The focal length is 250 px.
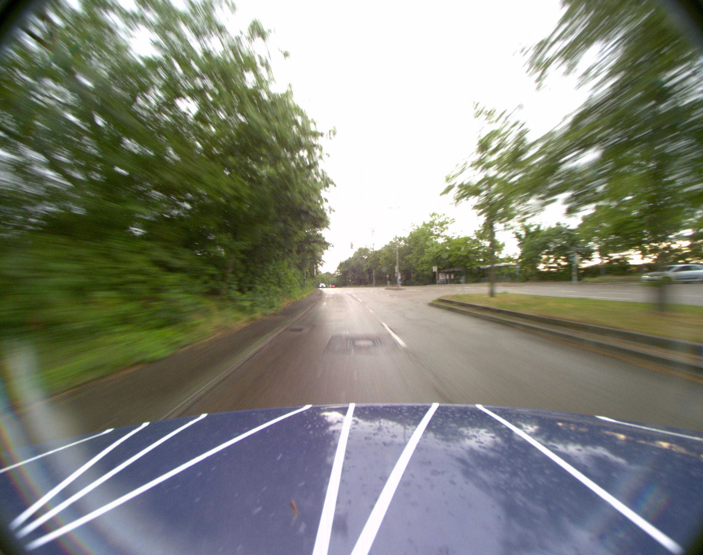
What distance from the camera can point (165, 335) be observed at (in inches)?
216

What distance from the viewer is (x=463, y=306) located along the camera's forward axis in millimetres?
11549

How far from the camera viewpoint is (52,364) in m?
3.64

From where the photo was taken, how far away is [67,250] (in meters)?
4.91

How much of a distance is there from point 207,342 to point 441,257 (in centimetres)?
4652

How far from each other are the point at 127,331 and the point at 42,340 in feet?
4.07

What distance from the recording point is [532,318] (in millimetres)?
8018

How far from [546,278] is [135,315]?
39.6 meters

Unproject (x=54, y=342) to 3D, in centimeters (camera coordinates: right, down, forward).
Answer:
(-484, 101, 401)

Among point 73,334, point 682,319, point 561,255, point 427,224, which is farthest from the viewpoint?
point 427,224

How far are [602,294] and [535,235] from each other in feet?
67.1

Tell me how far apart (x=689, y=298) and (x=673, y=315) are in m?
10.4

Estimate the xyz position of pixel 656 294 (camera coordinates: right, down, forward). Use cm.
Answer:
(687, 33, 559)

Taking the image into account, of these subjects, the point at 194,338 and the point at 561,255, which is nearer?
the point at 194,338

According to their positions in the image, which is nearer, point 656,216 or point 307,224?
point 656,216

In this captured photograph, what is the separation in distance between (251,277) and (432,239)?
43.8 m

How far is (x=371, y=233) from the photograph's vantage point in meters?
73.9

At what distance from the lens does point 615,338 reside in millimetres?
5144

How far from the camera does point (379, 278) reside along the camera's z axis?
7279 centimetres

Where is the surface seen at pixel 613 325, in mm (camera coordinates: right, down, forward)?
(6565, 1127, 6230)

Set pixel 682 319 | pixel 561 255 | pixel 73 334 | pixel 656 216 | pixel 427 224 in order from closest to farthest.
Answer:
pixel 73 334, pixel 656 216, pixel 682 319, pixel 561 255, pixel 427 224

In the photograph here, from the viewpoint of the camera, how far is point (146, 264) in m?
6.32

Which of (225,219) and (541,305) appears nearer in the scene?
(225,219)
